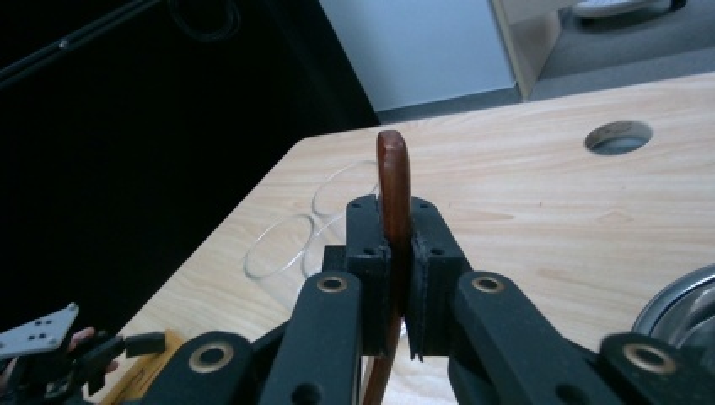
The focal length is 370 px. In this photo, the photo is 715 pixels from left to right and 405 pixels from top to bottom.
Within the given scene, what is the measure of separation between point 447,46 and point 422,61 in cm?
13.8

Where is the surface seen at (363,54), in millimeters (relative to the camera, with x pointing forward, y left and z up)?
(1747, -35, 704)

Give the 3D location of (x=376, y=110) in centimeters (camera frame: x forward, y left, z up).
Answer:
(194.1, -11.0, 48.5)

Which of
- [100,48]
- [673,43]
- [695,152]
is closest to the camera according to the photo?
[695,152]

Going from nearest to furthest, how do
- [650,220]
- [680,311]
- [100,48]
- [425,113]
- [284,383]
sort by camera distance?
[284,383] → [680,311] → [650,220] → [100,48] → [425,113]

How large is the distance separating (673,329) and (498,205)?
179mm

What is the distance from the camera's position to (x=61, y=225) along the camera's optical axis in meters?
1.10

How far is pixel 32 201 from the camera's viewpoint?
1046mm

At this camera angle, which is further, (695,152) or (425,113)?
(425,113)

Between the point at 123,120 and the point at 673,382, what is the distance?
57.72 inches

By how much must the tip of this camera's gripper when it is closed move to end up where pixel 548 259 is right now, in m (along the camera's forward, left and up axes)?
(0.159, -0.135, -0.036)

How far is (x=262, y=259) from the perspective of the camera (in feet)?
1.09

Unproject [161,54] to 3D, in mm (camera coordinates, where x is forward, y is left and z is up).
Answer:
(1314, 704, 532)

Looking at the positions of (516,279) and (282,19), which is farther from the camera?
(282,19)

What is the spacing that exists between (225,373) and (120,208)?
1393mm

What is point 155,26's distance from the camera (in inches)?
51.24

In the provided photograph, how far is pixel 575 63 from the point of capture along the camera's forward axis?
1.52 metres

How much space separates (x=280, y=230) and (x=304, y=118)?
1438mm

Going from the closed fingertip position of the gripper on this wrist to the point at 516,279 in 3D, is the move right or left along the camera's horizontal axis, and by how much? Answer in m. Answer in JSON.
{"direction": "right", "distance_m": 0.111}

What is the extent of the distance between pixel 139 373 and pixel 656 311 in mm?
479

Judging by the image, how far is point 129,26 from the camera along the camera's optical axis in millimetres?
1238

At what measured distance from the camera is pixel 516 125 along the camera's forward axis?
1.355ft

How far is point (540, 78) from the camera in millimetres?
1573

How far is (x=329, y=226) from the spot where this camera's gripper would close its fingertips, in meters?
0.19

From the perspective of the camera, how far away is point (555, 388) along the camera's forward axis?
0.152 feet

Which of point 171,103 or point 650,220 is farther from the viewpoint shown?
point 171,103

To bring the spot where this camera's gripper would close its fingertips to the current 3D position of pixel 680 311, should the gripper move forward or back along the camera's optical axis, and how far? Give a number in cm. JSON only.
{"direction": "forward", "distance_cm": 5.5}
